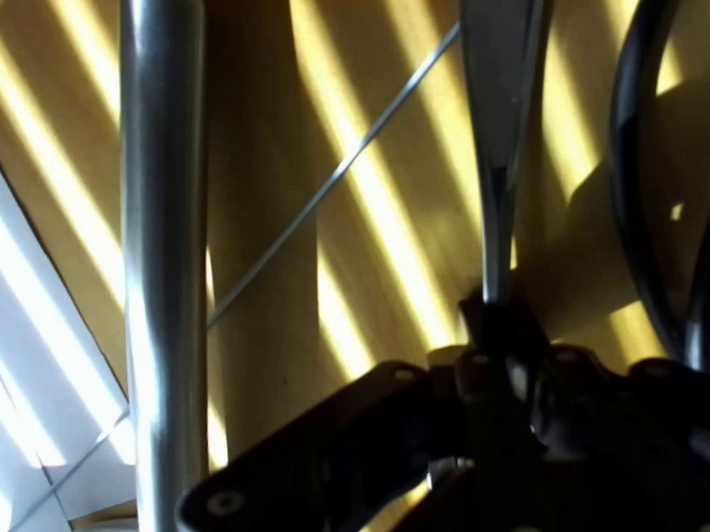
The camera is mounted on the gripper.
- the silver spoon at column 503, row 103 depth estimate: 14.8 centimeters
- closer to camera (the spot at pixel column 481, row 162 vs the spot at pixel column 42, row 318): The spot at pixel column 481, row 162
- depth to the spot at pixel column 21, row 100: 16.6 centimeters
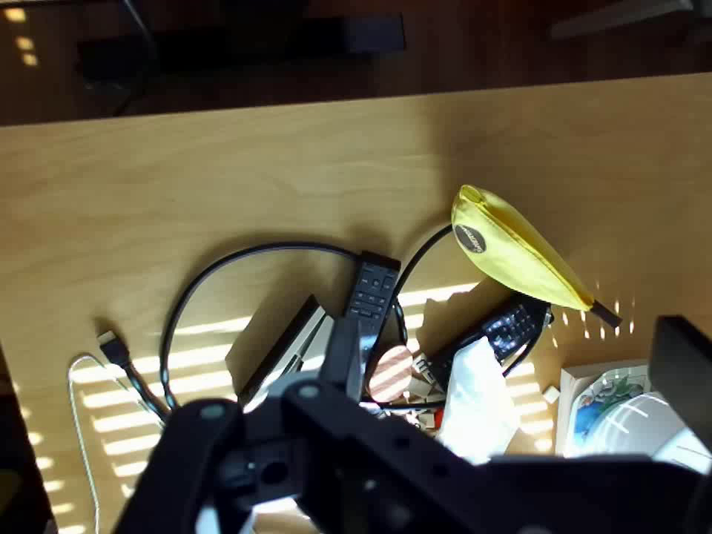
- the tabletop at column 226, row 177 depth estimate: 54.6 centimeters
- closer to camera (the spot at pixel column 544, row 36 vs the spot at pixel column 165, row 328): The spot at pixel column 165, row 328
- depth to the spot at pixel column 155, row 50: 109.5 centimeters
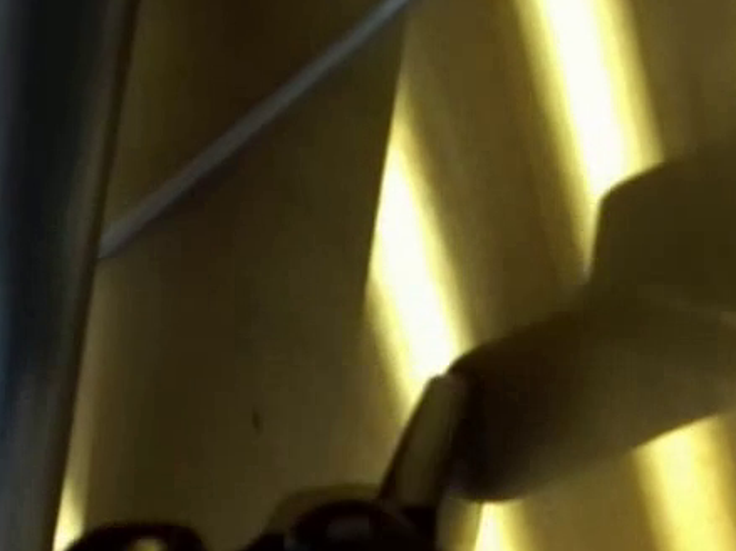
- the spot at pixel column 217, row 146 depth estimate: 15.4 centimeters
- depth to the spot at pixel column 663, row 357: 15.9 centimeters
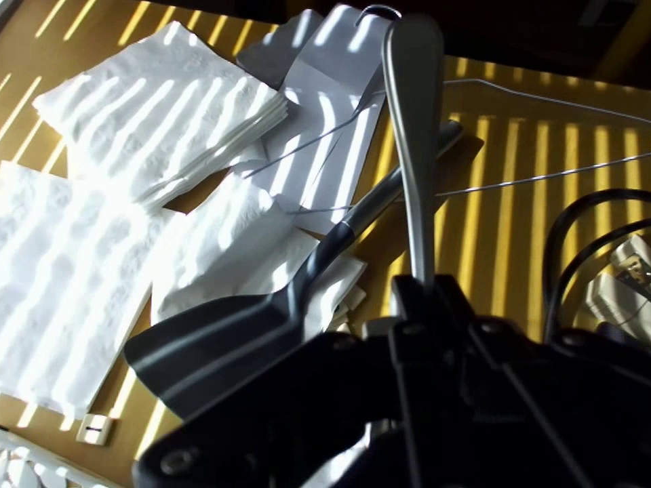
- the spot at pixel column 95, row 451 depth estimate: 34.0 centimeters
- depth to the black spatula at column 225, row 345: 34.5 centimeters
